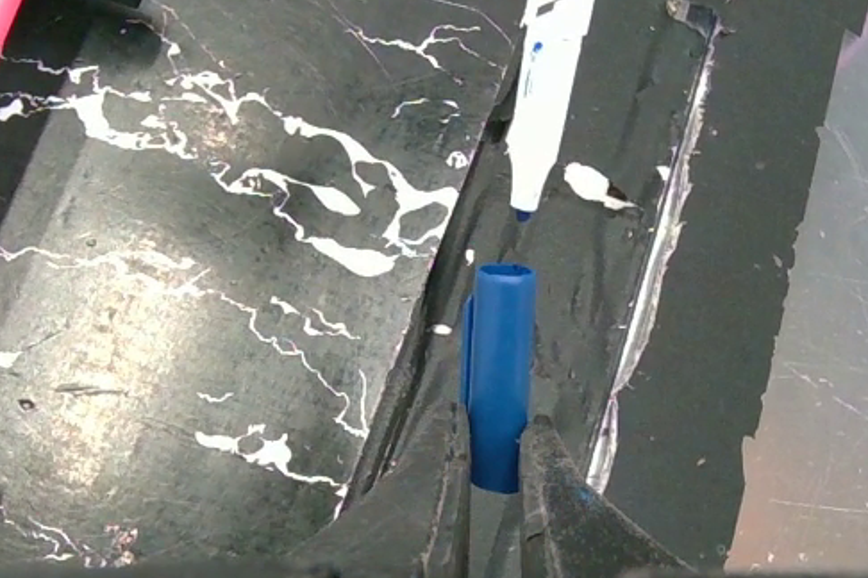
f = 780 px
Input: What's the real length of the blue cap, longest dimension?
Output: I'd guess 4.0 cm.
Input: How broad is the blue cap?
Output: About 1.2 cm across.
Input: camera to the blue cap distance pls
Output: Roughly 13.6 cm.
